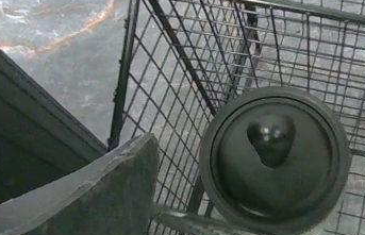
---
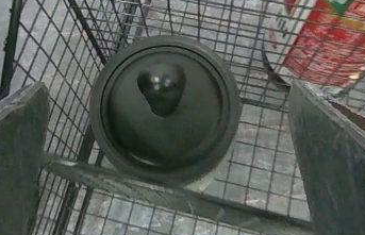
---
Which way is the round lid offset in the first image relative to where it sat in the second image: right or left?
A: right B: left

A

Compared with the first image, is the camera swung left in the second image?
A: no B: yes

A

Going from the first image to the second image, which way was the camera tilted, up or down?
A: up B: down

B

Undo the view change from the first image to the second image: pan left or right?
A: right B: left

B

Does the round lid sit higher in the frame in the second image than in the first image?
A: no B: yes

B

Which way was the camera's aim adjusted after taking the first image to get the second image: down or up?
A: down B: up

A

